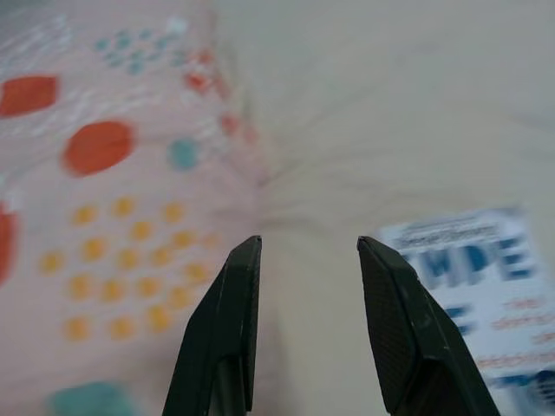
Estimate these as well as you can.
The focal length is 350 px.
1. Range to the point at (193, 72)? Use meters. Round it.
0.38
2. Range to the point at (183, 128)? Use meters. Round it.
0.32
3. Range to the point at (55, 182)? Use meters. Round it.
0.27
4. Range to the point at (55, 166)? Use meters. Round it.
0.28
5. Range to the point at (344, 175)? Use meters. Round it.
0.44
